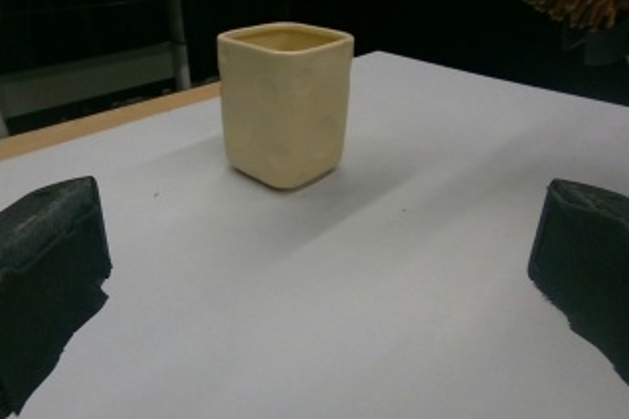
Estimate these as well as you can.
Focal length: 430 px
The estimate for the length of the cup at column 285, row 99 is 14.1 centimeters.
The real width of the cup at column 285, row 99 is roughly 9.7 centimeters.
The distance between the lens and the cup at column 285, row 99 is 29.3 centimeters.
